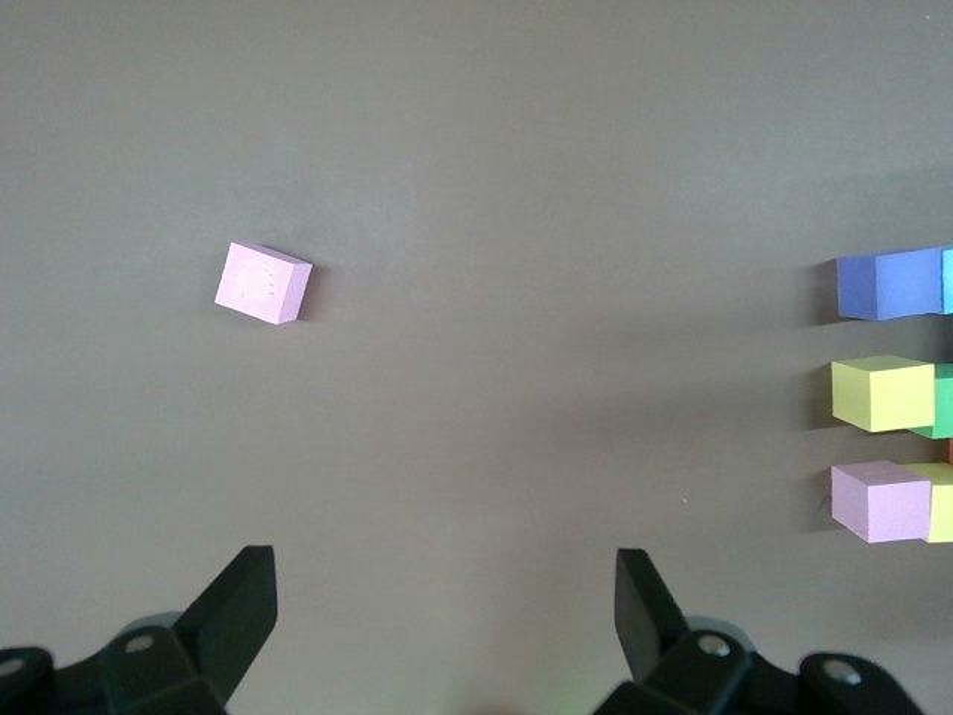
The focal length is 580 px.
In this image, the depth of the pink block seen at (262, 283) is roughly 0.539 metres.
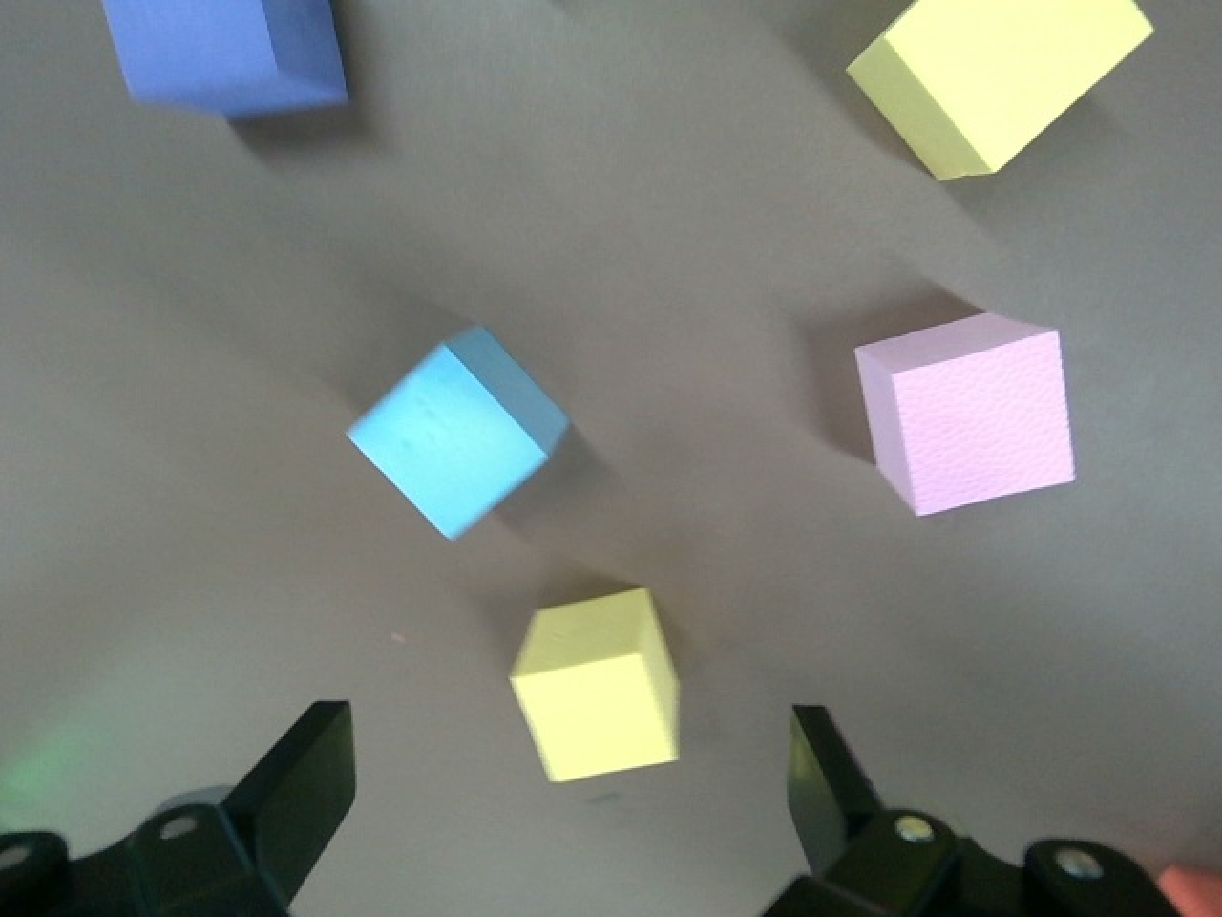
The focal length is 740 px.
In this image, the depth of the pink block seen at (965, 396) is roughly 0.277 metres.
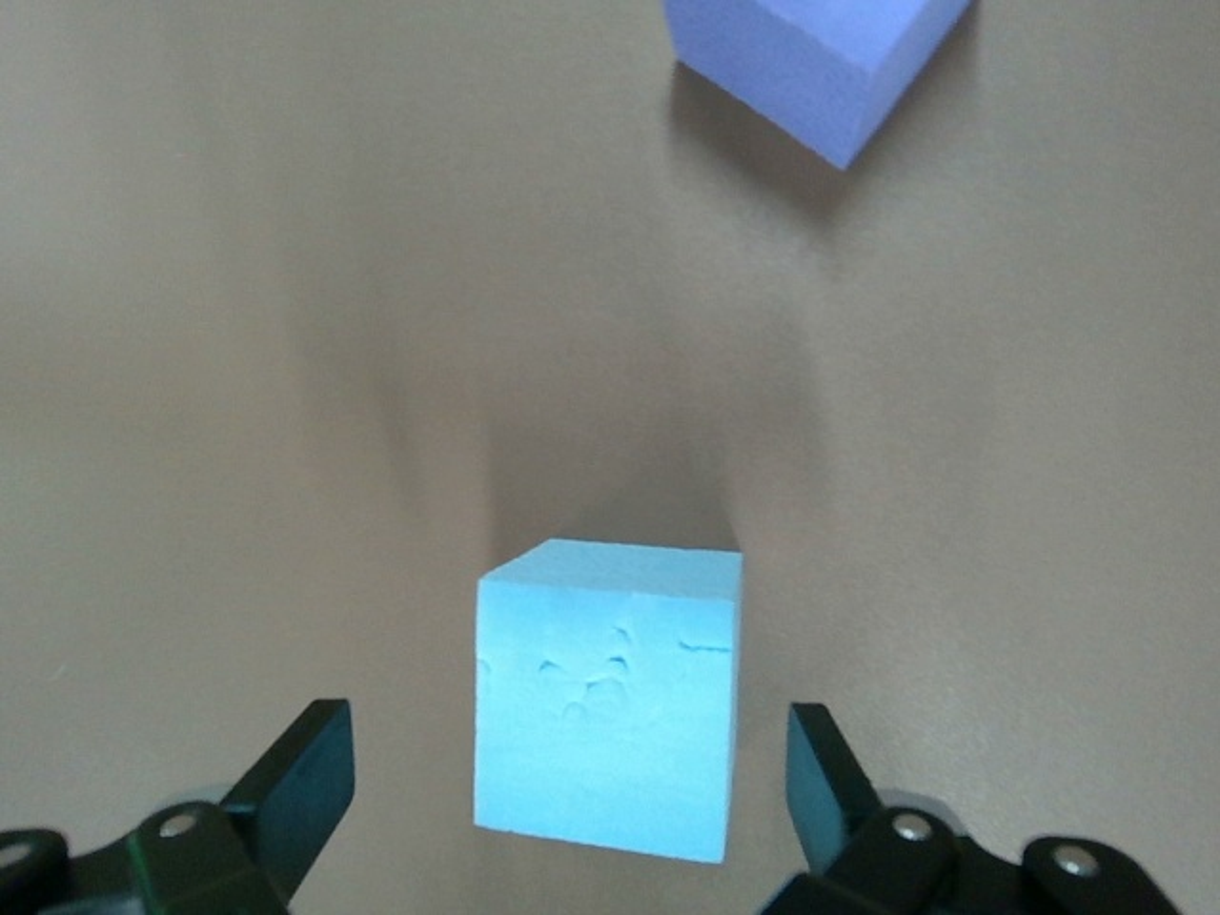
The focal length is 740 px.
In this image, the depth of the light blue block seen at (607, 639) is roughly 0.167 metres.
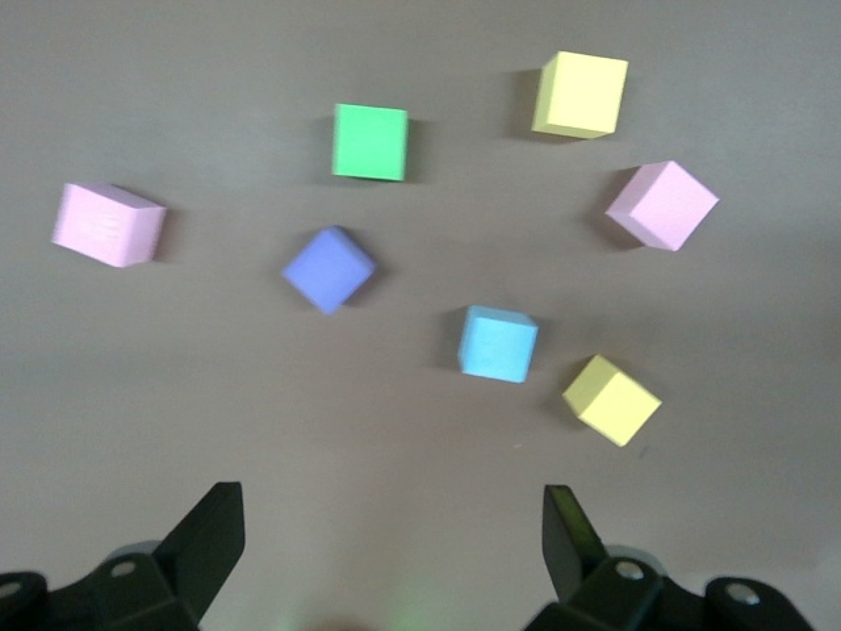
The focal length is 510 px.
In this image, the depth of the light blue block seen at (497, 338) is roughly 0.508 metres.
